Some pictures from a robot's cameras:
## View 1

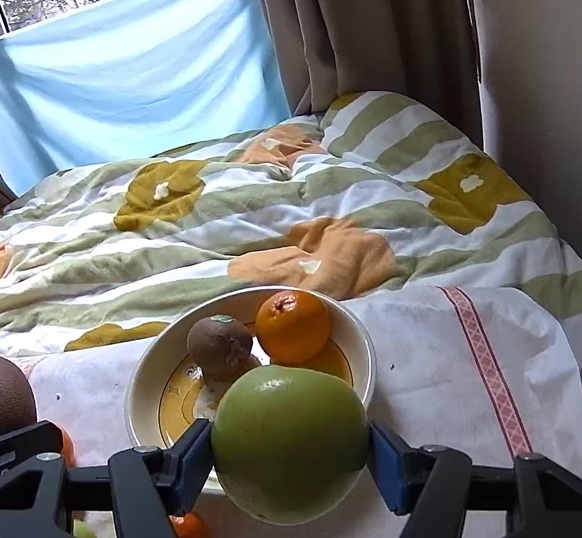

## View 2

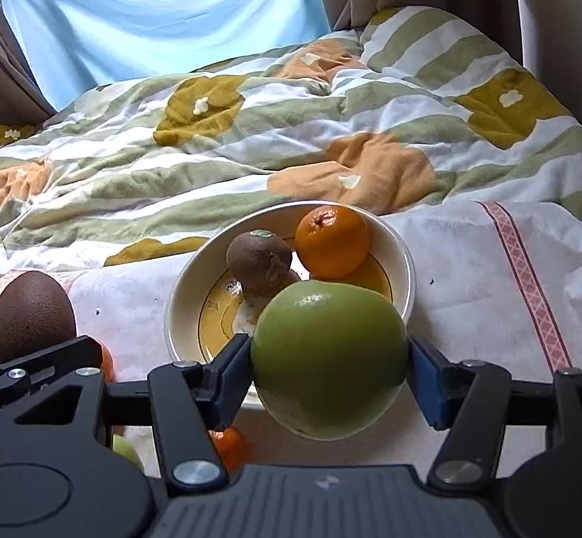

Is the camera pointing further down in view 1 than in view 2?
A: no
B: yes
A
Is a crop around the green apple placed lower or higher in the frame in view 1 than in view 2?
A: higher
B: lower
B
